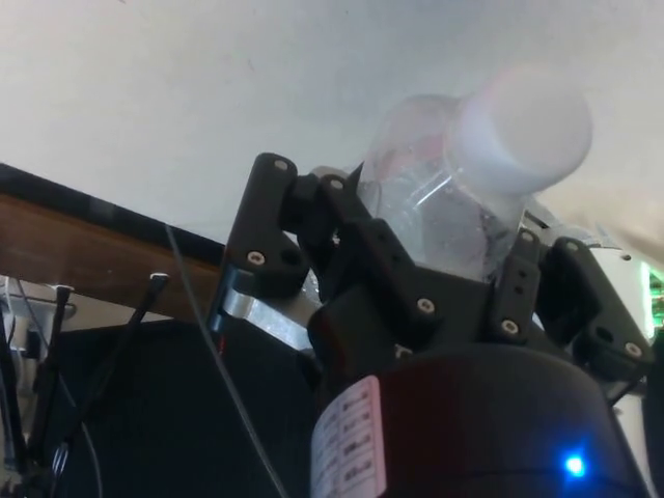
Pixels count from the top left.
The surface at (359, 156) is how far from the camera?
a: 14.4 cm
b: 50.8 cm
c: 27.0 cm
d: 7.7 cm
b

In terms of distance from the camera, does the surface at (286, 411) exceed the surface at (91, 29)?
a: No
b: Yes
b

What's the z-distance of the surface at (460, 80) from the camera?
a: 86.4 cm
b: 18.7 cm
c: 8.7 cm
d: 40.2 cm
d

Can you tell how far the surface at (559, 204) is from the camera?
a: 54.0 cm
b: 169.1 cm
c: 95.5 cm
d: 299.3 cm
a

For this image, determine the depth of the surface at (278, 99).
a: 99.2 cm
b: 43.7 cm
c: 65.8 cm
d: 149.5 cm
b

Let me check the distance from the surface at (460, 80) to the surface at (559, 204).
a: 19.0 cm
b: 11.2 cm
c: 6.7 cm
d: 32.0 cm
a

Can you tell how far the surface at (604, 45) is from the camera?
a: 66.7 cm
b: 228.3 cm
c: 36.0 cm
d: 123.4 cm
c

